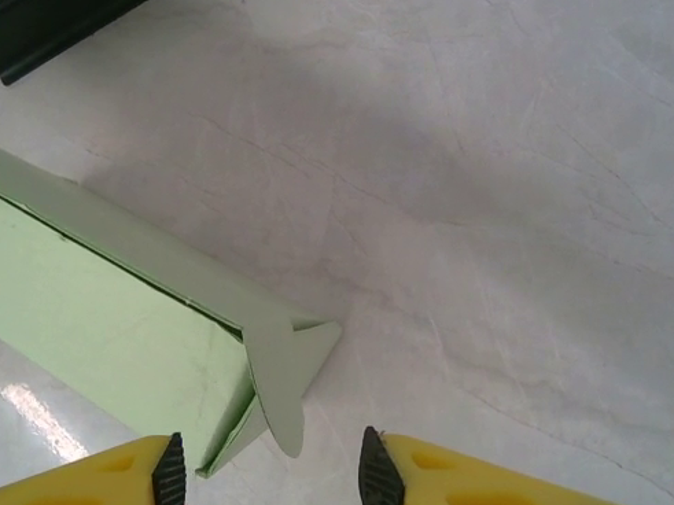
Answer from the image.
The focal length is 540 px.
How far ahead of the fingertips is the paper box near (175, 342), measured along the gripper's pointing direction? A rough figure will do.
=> That'd be 5 cm.
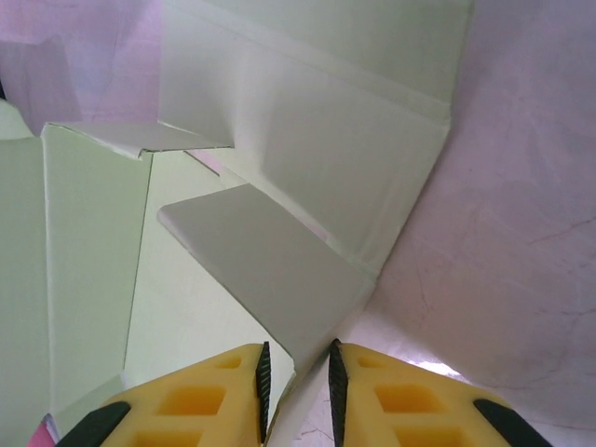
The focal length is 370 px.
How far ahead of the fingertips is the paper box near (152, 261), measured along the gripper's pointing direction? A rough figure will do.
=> That'd be 7 cm.
